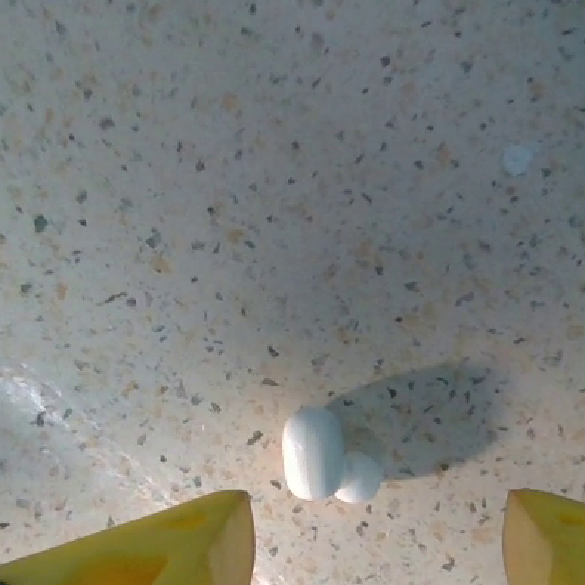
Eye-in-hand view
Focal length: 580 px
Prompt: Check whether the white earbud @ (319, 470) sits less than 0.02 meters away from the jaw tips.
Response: no

